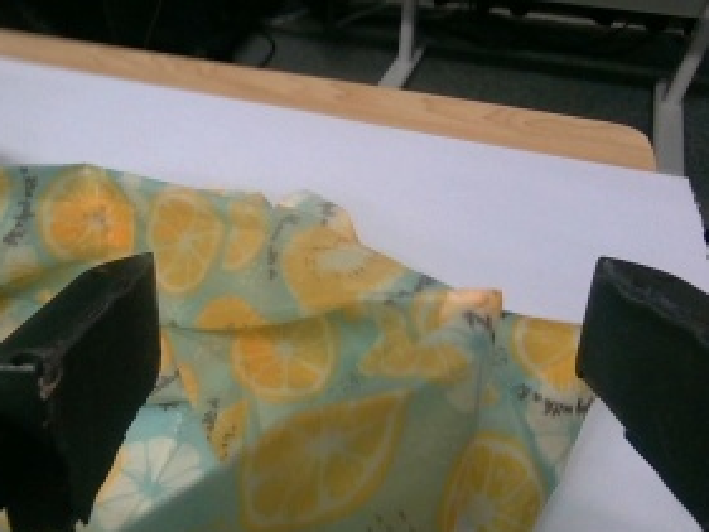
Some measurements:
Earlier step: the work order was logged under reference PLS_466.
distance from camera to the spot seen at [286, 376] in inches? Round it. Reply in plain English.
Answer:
The camera's distance to the spot seen at [286, 376] comes out to 8 inches.
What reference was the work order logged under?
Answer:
The work order was logged under PLS_466.
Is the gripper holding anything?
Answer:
No, its jaws are open and nothing is gripped between them.
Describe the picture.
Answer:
A crumpled cloth printed with citrus slices lies on a white surface over a wooden table, with two dark gripper fingers in front.
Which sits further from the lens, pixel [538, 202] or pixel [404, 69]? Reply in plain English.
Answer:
Between pixel [404, 69] and pixel [538, 202], the more distant from the lens is pixel [404, 69].
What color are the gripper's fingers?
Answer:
Black
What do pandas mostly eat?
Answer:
Mostly bamboo
